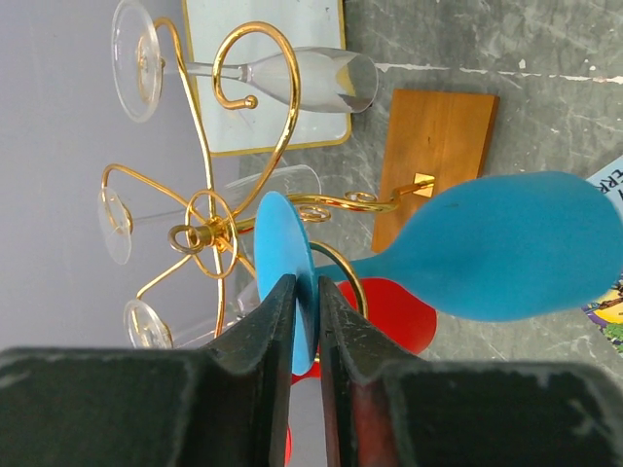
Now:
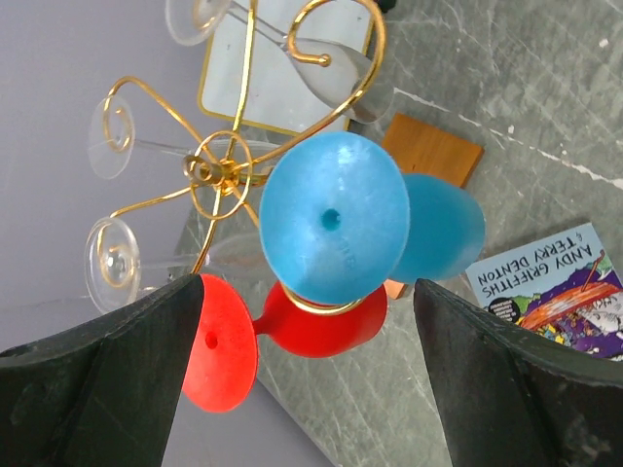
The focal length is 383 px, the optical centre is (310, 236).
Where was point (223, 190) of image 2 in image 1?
[218, 247]
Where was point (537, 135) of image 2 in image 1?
[555, 60]
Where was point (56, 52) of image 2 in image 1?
[71, 149]
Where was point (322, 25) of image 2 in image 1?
[293, 30]
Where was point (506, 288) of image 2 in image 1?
hidden
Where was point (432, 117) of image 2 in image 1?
[433, 80]
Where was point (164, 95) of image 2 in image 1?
[175, 150]
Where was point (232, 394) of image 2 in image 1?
hidden
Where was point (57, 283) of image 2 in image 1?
hidden
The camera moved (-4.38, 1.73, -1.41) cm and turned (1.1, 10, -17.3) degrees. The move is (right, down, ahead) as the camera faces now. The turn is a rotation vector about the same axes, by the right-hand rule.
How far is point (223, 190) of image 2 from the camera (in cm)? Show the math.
In image 1: (218, 247)
Lens distortion: small
Corrected for the turn = (218, 247) rotated by (-1.1, -10, 17.3) degrees = (144, 215)
Shift in x = 144 - 223 = -79 px
Pixels from centre = 144 - 310 = -166 px
Depth = (focal length × move right - pixels from centre × move ahead) / shift = (383 × (-4.38) - (-166) × (-1.41)) / (-79) = (-1677.54 - 234.06) / (-79) = -1911.6 / (-79) = 24.2 cm
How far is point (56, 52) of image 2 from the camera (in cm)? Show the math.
In image 1: (71, 149)
Lens distortion: small
Corrected for the turn = (71, 149) rotated by (-1.1, -10, 17.3) degrees = (12, 60)
Shift in x = 12 - 56 = -44 px
Pixels from centre = 12 - 310 = -298 px
Depth = (focal length × move right - pixels from centre × move ahead) / shift = (383 × (-4.38) - (-298) × (-1.41)) / (-44) = (-1677.54 - 420.18) / (-44) = -2097.72 / (-44) = 47.7 cm
